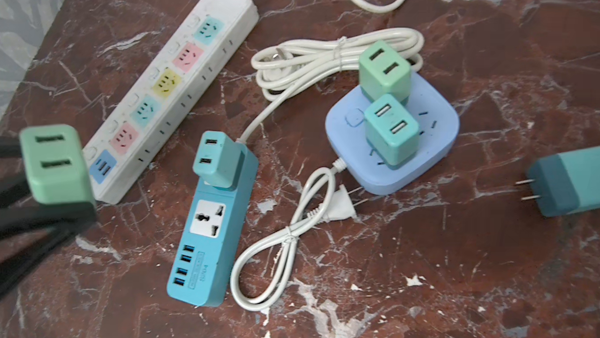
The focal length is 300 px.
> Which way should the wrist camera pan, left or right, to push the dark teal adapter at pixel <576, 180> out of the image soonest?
left
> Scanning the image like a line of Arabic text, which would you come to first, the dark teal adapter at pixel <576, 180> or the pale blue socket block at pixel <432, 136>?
the dark teal adapter
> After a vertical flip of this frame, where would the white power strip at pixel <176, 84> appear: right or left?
left
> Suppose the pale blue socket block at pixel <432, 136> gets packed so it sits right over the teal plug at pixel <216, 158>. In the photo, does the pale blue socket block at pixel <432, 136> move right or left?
left
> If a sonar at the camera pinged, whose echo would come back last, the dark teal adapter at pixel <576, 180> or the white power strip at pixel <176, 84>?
the white power strip
